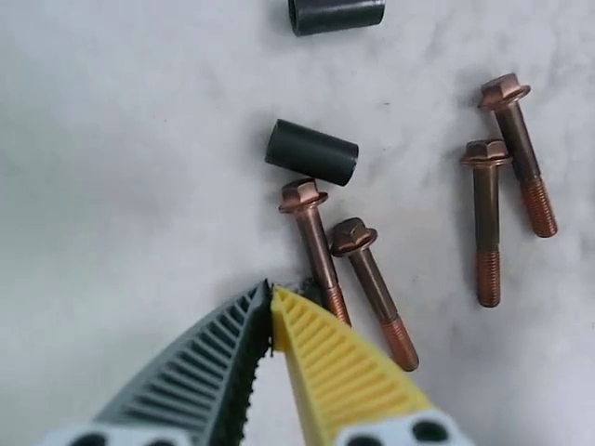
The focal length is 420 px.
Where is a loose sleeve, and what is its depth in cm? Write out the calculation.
Position in the image: (311, 151)
Opposite edges: (270, 139), (355, 167)
Apparent size = √((355 - 270)² + (167 - 139)²) = 89 px
Actual size ≈ 3.6 cm
Depth = focal length × actual size / apparent size = 420 × 3.6 / 89 = 17.0 cm
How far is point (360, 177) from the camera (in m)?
0.184
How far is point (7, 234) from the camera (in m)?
0.170
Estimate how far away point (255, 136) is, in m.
0.178
